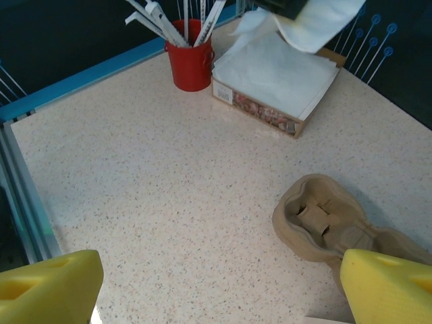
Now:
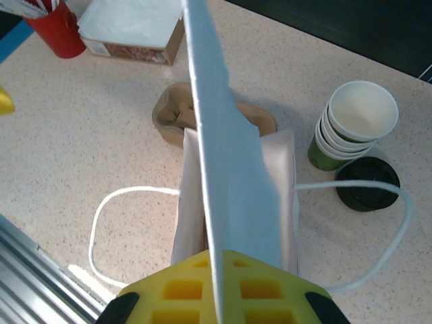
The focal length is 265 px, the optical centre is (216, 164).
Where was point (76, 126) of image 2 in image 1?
[170, 168]
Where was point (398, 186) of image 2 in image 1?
out of view
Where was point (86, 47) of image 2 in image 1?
[208, 86]
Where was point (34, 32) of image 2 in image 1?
[163, 55]
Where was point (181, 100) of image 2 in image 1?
[314, 193]
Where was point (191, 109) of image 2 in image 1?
[319, 206]
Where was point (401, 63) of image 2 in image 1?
out of view
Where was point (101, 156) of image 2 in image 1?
[187, 215]
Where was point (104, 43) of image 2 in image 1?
[234, 91]
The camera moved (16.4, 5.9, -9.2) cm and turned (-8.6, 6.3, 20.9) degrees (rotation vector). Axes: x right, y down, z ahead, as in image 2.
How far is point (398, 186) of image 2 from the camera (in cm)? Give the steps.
Same point in image 1: out of view, so can't triangulate
Depth by eye ≈ 43.3 cm
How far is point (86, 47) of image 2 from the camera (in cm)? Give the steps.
Same point in image 1: (208, 86)
Lens distortion: small
With the camera's turn undone = (208, 86) rotated by (8.6, -6.3, -20.9) degrees = (141, 54)
Disparity in x = 141 - 86 = 55 px
Pixels from centre = 141 - 216 = -75 px
Depth = (focal length · move right - pixels from centre · move ahead) / disparity = (265 · 16.4 - (-75) · (-9.2)) / 55 = (4346 - 690) / 55 = 3656 / 55 = 66.5 cm
